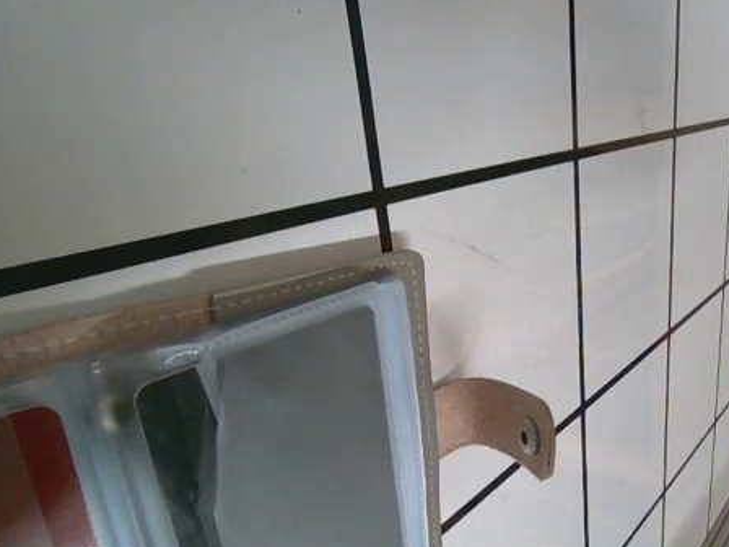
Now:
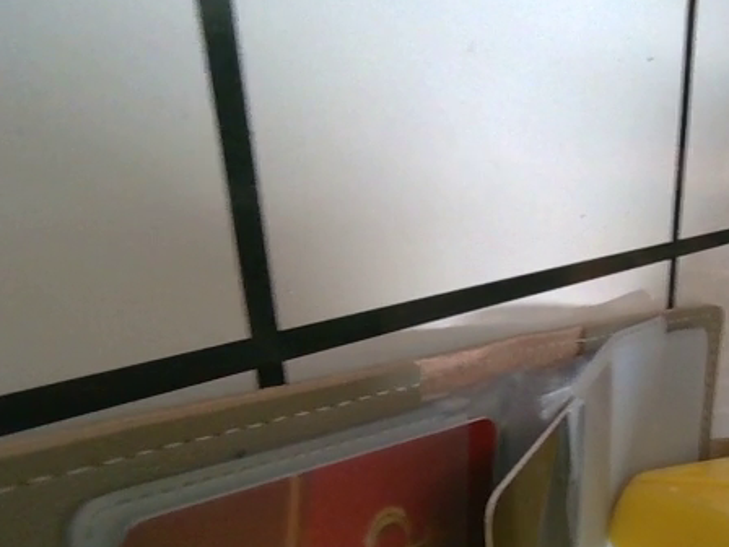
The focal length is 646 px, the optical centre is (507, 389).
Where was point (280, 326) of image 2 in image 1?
out of view
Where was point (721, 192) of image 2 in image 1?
[432, 139]
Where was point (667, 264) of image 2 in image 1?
[373, 212]
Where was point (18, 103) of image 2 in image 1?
out of view
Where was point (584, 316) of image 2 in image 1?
[271, 269]
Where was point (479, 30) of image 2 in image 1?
out of view
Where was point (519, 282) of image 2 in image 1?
[171, 240]
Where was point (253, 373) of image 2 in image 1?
out of view
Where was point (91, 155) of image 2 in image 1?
out of view
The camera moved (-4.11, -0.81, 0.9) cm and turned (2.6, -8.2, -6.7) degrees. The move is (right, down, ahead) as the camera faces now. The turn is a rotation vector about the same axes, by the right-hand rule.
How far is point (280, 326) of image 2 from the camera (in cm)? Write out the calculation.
Same point in image 1: out of view, so can't triangulate
Estimated depth ≈ 8.0 cm
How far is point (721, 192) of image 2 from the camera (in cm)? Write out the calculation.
Same point in image 1: (432, 139)
Lens distortion: small
Corrected for the turn = (432, 139) rotated by (-2.6, 8.2, 6.7) degrees = (552, 171)
Parallax in x = 552 - 721 = -169 px
Pixels from centre = 552 - 507 = 45 px
Depth = (focal length × move right - pixels from centre × move ahead) / parallax = (646 × (-4.11) - 45 × 0.9) / (-169) = (-2655.06 - 40.5) / (-169) = -2695.56 / (-169) = 16.0 cm
